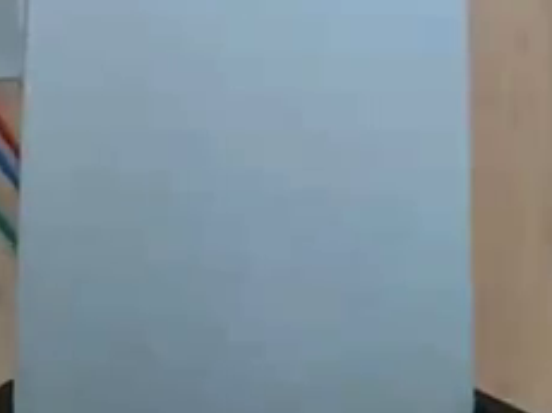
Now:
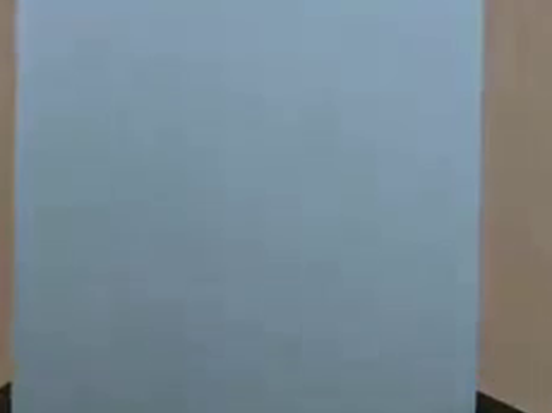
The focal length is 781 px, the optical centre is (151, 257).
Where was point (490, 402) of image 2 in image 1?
on the gripper
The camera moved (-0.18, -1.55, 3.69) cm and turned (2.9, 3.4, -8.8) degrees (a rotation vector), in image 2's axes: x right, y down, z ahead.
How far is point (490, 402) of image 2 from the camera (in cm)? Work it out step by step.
Same point in image 1: it moves with the camera, so can't triangulate
Depth by eye ≈ 9.2 cm
